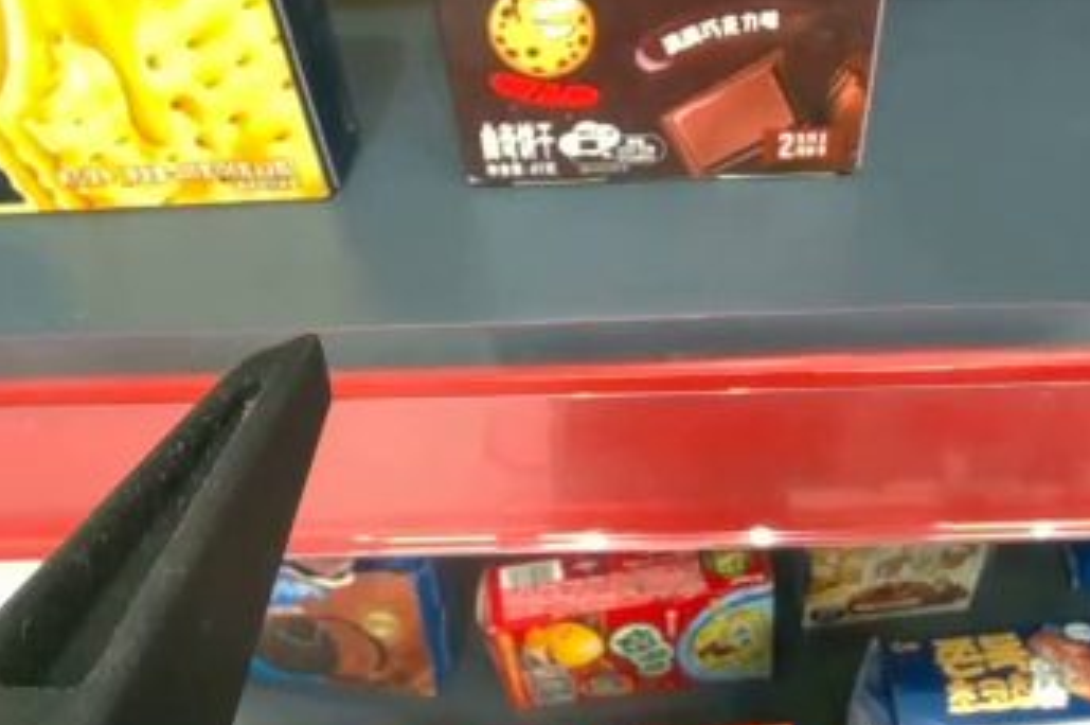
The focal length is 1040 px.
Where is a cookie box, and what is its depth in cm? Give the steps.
Pixel: (649, 1)
Edges: (440, 22), (881, 22)
Apparent size = 881 − 440 = 441 px
Real size ≈ 8.8 cm
Distance = focal length × real size ÷ apparent size = 1040 × 8.8 ÷ 441 = 20.8 cm
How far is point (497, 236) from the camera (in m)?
0.226
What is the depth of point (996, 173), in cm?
23.7
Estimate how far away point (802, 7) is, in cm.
20.3
